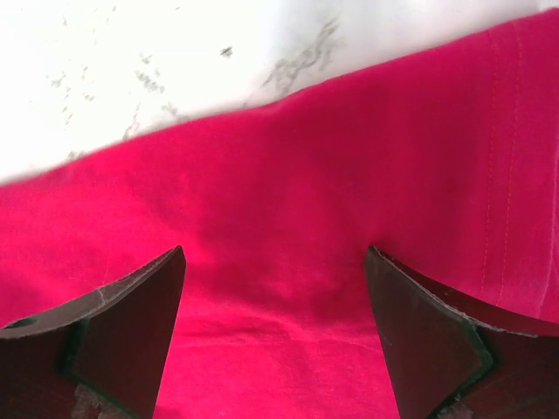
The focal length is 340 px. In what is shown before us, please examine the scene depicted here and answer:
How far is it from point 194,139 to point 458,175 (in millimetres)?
110

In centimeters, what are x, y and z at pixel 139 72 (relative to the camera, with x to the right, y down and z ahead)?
(-6.3, -6.3, 15.4)

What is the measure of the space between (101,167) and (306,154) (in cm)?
10.2

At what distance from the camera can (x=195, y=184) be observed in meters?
0.155

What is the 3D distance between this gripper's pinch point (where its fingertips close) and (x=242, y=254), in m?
0.016

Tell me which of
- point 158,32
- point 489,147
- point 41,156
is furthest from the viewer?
point 41,156

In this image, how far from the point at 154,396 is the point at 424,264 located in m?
0.112

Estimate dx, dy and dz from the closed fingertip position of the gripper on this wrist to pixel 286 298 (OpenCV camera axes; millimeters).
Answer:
(6, 19, 6)

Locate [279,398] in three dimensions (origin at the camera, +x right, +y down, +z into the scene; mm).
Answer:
(1, 98, 177)

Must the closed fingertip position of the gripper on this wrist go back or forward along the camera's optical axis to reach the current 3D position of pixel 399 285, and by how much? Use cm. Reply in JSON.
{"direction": "back", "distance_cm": 4.1}

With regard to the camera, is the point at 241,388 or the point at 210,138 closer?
the point at 210,138

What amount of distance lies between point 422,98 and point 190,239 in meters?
0.115

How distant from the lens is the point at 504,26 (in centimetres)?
11.7

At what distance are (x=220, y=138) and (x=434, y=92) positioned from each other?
87 millimetres

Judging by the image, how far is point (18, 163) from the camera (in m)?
0.184

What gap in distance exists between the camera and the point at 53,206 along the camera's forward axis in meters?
0.178

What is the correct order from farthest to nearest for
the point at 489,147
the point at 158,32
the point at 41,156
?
1. the point at 41,156
2. the point at 158,32
3. the point at 489,147

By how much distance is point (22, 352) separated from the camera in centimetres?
5.6

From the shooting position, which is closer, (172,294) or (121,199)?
(172,294)

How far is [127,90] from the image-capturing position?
0.158 metres

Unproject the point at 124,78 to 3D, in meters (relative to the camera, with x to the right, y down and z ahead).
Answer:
(-0.071, -0.061, 0.157)

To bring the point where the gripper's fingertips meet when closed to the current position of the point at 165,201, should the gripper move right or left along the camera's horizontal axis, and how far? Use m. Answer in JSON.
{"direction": "left", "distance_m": 0.051}

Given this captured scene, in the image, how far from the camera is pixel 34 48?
163mm

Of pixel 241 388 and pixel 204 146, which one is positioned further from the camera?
pixel 241 388

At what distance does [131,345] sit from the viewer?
9.6 cm

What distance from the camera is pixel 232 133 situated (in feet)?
0.480

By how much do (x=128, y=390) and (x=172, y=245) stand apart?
7.8 cm
